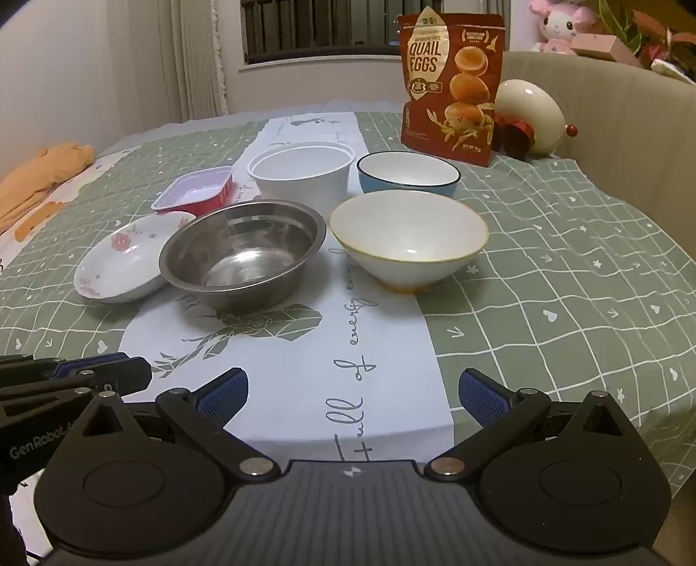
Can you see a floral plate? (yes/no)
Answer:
Yes
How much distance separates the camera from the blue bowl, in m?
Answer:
0.463 metres
